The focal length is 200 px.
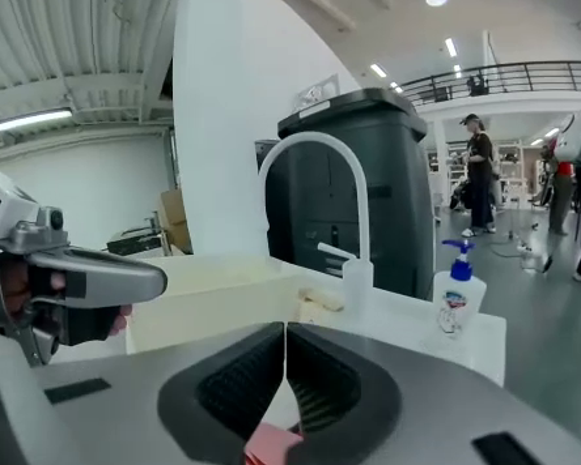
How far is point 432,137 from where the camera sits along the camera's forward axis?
13.450ft

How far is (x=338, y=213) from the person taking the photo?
2.273 ft

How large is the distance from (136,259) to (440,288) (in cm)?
131.3

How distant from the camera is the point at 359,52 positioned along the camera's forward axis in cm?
415.0

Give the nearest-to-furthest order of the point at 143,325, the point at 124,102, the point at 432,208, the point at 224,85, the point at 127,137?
the point at 143,325, the point at 224,85, the point at 432,208, the point at 124,102, the point at 127,137

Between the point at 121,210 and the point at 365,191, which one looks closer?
the point at 365,191

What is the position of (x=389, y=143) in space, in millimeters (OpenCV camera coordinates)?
(305, -276, 542)

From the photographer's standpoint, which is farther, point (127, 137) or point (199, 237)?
point (127, 137)

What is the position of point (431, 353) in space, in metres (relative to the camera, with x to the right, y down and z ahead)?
(0.213, 0.185, 0.236)

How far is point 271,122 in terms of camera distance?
5.844 feet

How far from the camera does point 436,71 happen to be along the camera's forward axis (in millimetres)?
3434

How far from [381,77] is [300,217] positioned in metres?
6.078

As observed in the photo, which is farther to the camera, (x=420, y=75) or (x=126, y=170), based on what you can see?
(x=420, y=75)

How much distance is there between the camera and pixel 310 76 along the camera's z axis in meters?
2.104

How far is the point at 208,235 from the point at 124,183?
3.674 metres

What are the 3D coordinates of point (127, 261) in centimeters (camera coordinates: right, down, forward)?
(-12.8, 2.4, 12.9)

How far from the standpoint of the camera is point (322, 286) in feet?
1.552

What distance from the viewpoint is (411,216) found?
0.568 metres

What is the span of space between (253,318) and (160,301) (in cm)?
17.0

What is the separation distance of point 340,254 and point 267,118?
1847mm

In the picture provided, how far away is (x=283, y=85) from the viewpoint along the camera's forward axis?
1.840m

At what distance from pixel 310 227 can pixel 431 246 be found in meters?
0.510

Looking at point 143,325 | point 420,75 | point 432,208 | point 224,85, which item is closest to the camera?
point 143,325
